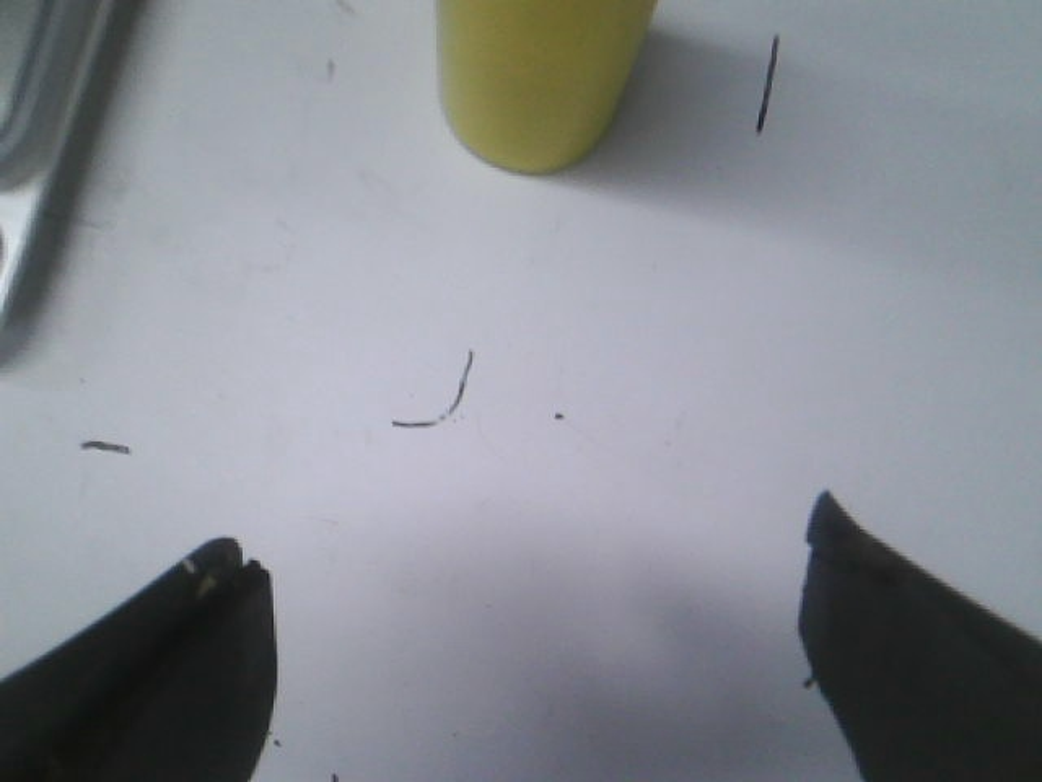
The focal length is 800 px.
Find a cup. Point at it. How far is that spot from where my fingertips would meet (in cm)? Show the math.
Where the fingertips would meet: pixel (536, 592), depth ≈ 11.7 cm
Cup: pixel (533, 72), depth ≈ 22.4 cm
Ahead = object depth − fingertip depth = 22.4 − 11.7 = 10.7 cm
Right of the fingertips ≈ 0.2 cm
Down from the fingertips ≈ -11.5 cm
Total distance = √(ahead² + right² + down²) = √(10.7² + 0.2² + (-11.5)²) = 15.7 cm
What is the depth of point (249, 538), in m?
0.263
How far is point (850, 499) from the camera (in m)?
0.281
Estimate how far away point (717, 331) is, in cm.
28.9
